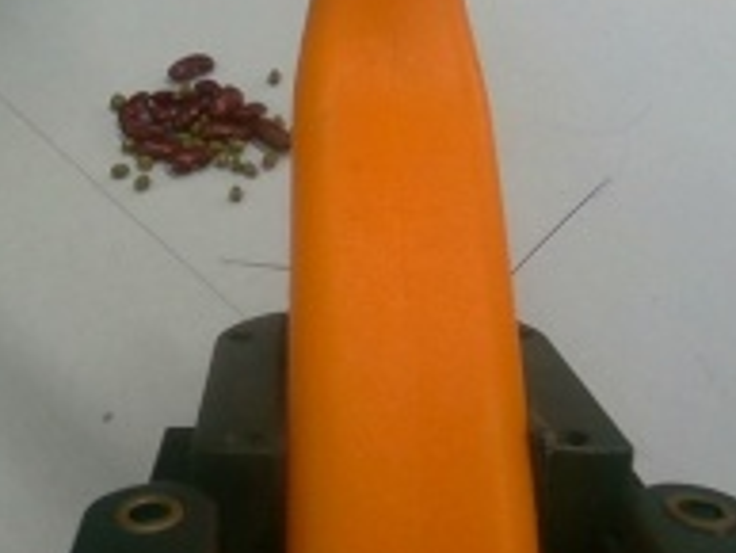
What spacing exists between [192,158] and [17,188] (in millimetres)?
55

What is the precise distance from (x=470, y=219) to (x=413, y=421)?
24 mm

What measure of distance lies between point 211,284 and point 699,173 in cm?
17.1

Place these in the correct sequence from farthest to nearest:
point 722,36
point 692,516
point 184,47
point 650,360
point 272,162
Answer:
point 722,36 > point 184,47 > point 272,162 > point 650,360 > point 692,516

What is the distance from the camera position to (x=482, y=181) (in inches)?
3.65

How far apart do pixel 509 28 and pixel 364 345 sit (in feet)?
0.916

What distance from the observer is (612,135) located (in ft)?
0.988

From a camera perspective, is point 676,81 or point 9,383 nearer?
point 9,383

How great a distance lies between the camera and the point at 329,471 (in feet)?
0.248

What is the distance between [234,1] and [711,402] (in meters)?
0.223

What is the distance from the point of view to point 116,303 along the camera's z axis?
0.228 metres

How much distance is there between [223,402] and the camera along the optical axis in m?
0.085

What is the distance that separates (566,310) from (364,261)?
0.562 ft

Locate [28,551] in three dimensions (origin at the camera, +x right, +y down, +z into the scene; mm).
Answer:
(-78, 63, 181)

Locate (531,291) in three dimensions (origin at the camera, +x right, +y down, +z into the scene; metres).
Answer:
(0.048, 0.005, 0.250)

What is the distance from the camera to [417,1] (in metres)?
0.105

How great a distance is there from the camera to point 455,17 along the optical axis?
0.347 ft

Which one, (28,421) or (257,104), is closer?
(28,421)

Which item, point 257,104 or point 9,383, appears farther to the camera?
point 257,104

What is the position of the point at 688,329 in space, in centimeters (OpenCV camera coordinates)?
(9.2, 1.6, 24.9)

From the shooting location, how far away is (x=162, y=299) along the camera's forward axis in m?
0.232

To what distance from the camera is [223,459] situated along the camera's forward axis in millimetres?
76

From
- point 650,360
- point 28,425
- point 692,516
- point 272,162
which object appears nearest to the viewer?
point 692,516
